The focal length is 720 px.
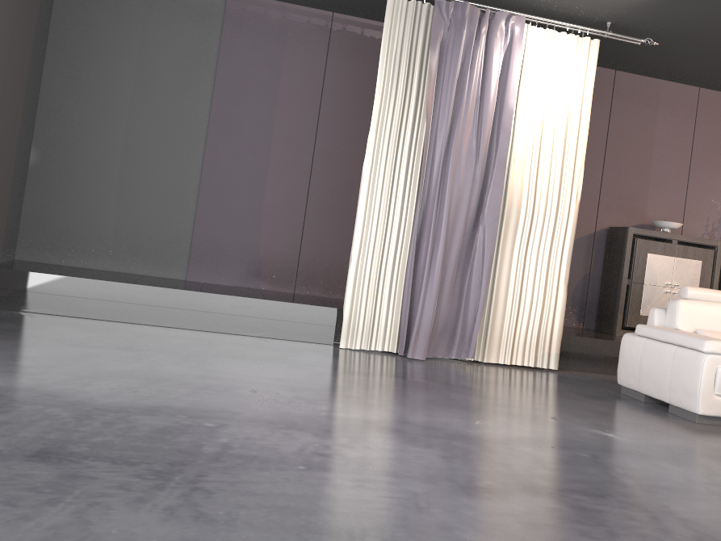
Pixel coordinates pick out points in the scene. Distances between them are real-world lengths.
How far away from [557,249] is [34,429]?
4508mm

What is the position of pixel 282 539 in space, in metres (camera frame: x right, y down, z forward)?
(-0.21, 0.71, 1.95)

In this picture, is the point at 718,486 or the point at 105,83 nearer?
the point at 718,486

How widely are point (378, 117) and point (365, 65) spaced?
1349 mm

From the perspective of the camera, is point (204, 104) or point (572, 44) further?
point (204, 104)

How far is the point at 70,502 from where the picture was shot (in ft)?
6.55

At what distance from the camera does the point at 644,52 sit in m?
6.64

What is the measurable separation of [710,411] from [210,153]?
454 centimetres

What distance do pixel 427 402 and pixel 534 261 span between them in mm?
2377

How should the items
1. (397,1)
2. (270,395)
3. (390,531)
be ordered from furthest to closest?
1. (397,1)
2. (270,395)
3. (390,531)

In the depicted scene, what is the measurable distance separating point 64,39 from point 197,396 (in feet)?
14.0

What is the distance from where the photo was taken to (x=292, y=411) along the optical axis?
11.1 ft

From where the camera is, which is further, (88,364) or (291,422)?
(88,364)

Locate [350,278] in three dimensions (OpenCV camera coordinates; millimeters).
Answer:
(-83, 65, 5675)

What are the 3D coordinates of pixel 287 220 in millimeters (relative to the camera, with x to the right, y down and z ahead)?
(-691, -476, 6710)

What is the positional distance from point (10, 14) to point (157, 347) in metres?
2.71

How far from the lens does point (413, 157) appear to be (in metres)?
5.74

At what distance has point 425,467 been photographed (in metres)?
2.79

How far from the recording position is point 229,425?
299cm

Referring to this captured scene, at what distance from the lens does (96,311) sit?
5.45m

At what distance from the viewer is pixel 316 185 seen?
22.1ft

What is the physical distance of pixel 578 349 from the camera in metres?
6.28

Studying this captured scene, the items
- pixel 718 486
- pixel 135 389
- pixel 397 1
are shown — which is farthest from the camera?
pixel 397 1
